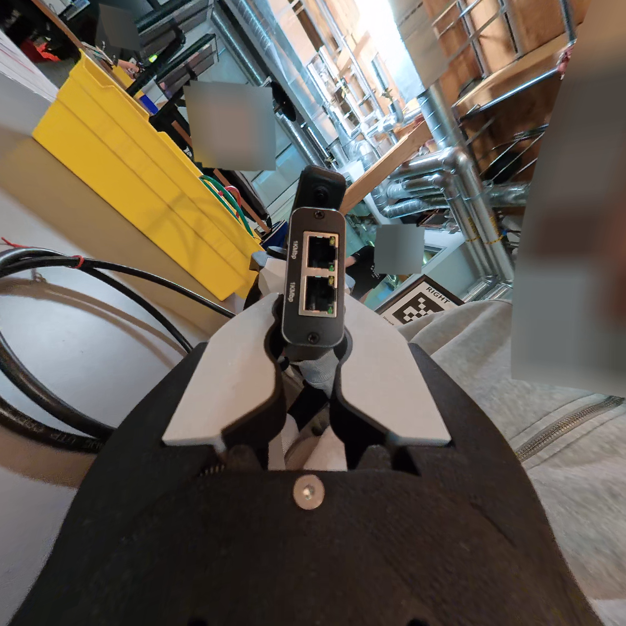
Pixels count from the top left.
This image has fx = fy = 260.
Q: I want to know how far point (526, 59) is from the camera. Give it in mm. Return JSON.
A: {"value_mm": 2076}
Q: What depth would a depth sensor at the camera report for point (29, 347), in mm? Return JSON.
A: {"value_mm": 127}
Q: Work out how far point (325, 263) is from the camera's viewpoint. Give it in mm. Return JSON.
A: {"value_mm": 96}
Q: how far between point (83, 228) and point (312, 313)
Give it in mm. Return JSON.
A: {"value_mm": 265}
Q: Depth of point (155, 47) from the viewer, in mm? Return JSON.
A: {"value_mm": 916}
